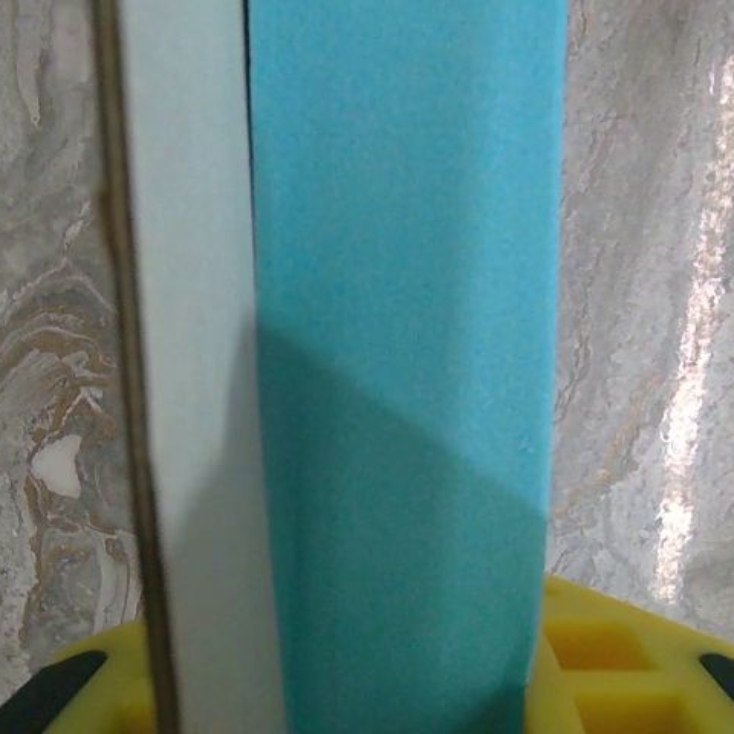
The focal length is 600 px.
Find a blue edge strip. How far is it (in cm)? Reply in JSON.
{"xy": [405, 115], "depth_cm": 5.4}
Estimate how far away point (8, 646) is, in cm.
20.9
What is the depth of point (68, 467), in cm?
19.8
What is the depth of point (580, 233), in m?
0.175
